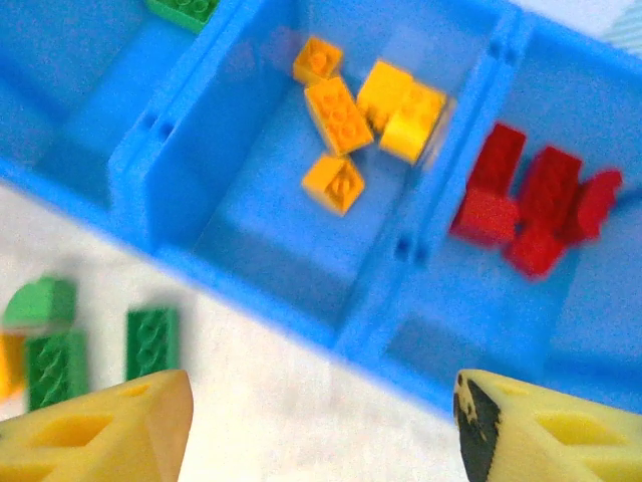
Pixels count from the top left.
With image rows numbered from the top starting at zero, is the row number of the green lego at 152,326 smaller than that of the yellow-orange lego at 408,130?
no
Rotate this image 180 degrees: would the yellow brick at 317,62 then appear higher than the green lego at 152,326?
no
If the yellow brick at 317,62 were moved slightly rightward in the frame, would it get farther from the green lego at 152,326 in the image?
yes
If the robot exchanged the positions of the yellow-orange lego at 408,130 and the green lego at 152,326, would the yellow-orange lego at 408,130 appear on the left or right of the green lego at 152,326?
left
